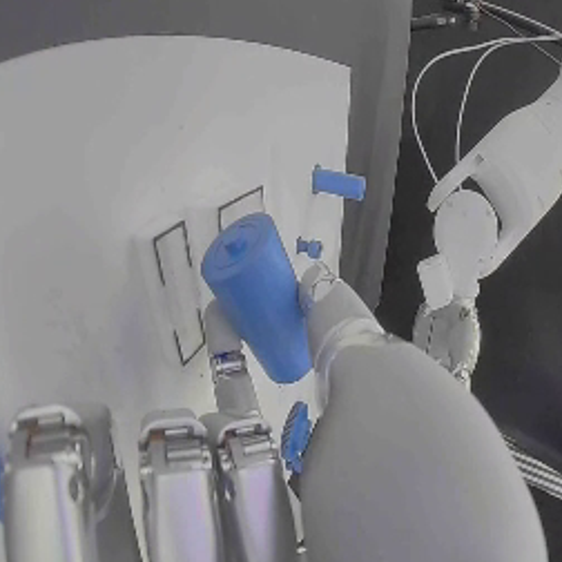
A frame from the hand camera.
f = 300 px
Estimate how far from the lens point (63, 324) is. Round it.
The depth is 10cm.

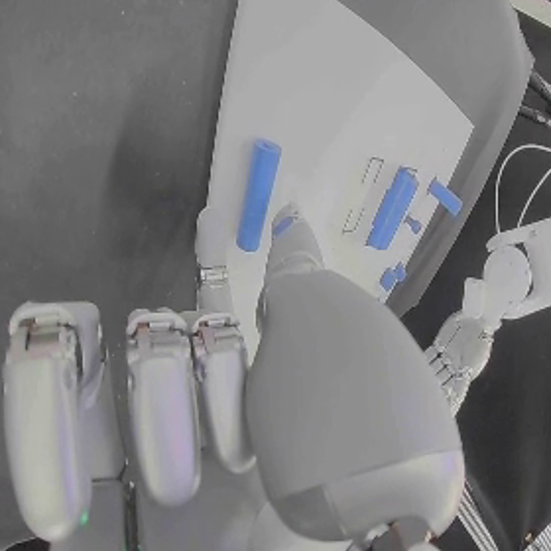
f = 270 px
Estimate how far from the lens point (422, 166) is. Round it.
The depth is 27cm.

